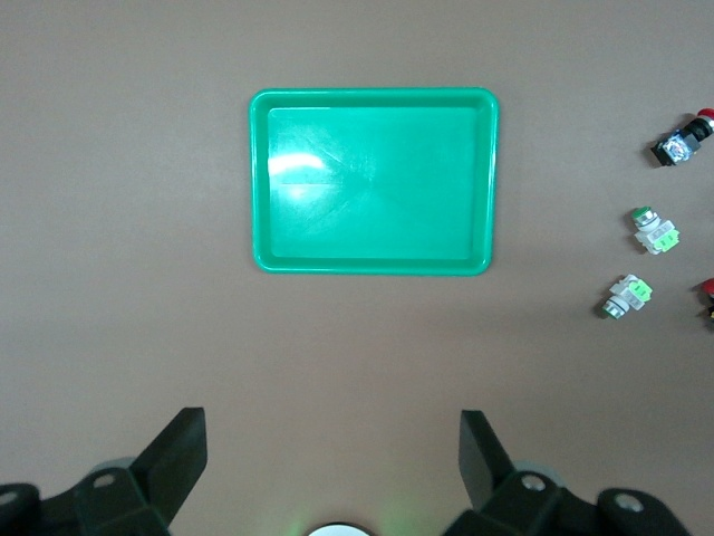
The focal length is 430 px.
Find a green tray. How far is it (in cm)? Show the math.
Location: (375, 179)
Opposite edges: (253, 182), (494, 182)
Span in the image = 494 - 253 = 241 px
Physical span ≈ 33.6 cm
Depth = focal length × physical span / span in the image = 430 × 33.6 / 241 = 60.0 cm
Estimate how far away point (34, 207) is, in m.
0.649
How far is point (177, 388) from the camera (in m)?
0.687
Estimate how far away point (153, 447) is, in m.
0.121
